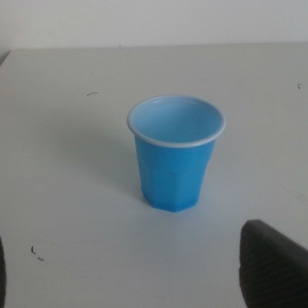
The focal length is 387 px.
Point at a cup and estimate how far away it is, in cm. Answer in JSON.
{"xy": [175, 154], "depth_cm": 28.2}
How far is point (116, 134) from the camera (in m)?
0.431
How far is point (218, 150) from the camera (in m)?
0.397
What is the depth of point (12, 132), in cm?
44.4
